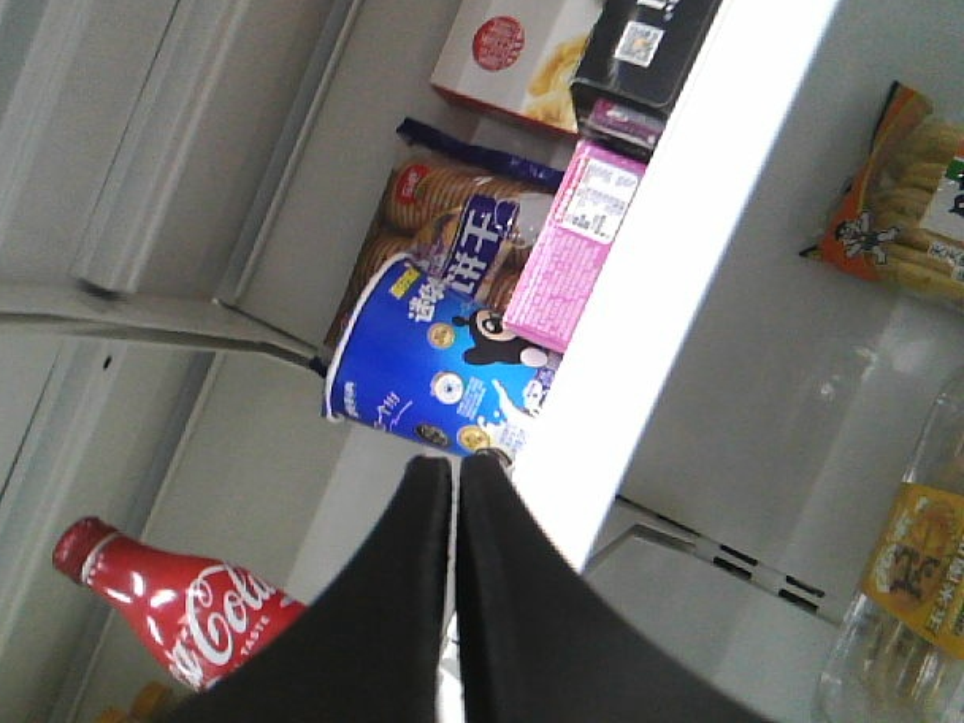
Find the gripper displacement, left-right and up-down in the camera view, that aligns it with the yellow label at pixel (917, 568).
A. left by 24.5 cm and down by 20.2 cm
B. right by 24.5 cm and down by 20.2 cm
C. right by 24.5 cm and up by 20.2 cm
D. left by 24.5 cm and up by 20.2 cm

B

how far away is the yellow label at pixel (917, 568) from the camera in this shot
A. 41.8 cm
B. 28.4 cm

A

